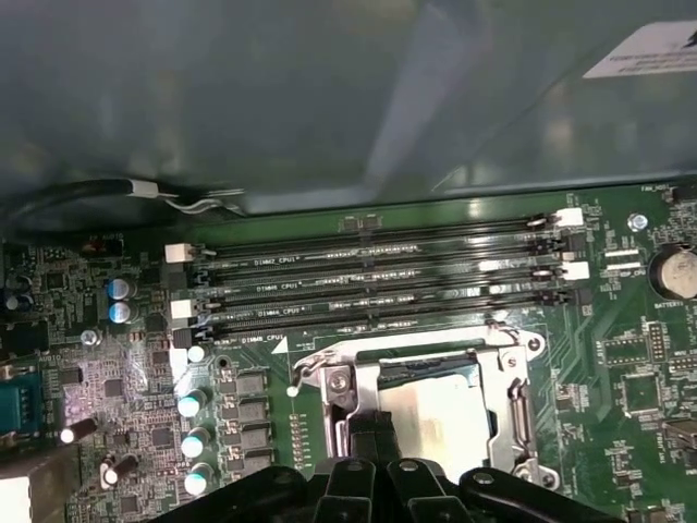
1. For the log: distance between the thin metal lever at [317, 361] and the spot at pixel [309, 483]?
68 mm.
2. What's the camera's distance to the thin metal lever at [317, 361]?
171 mm.
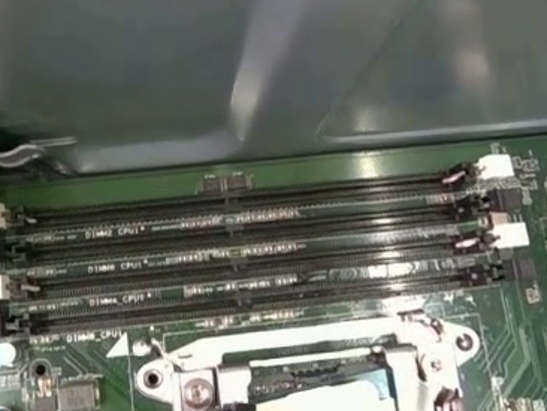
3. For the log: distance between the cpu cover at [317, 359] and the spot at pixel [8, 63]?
117 mm.
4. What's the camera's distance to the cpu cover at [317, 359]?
176 mm.
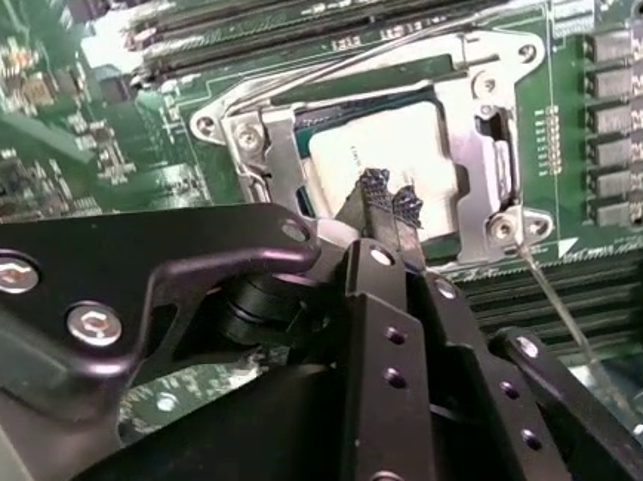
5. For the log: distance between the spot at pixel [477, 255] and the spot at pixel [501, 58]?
59 mm.
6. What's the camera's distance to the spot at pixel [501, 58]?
163 mm.
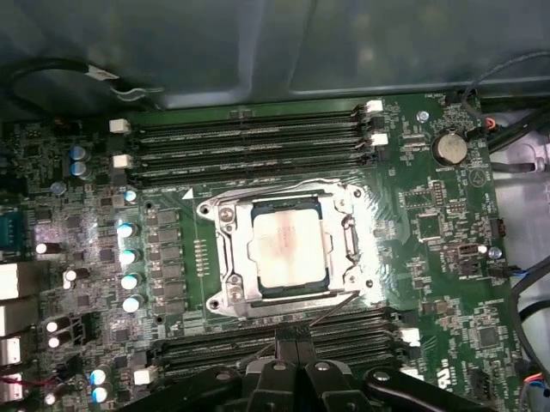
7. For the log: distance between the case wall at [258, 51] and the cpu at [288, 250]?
106 mm.
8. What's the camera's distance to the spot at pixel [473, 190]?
224 mm.
